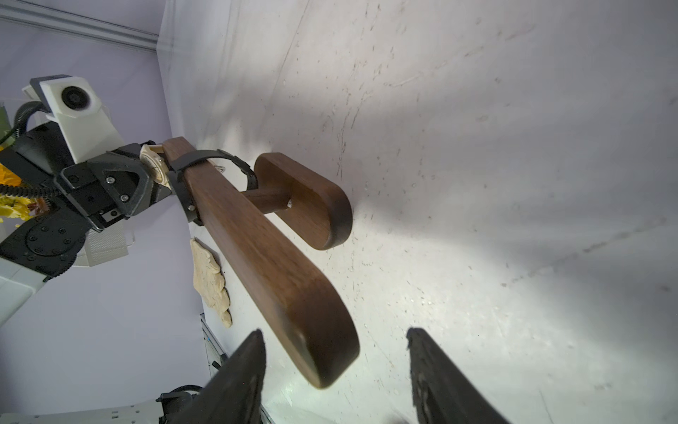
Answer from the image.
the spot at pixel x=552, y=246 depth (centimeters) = 10
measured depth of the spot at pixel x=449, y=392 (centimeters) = 6
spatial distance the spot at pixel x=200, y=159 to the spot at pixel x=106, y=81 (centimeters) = 64
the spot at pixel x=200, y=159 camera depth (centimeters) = 18
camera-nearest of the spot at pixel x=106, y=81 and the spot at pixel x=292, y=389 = spot at pixel x=292, y=389
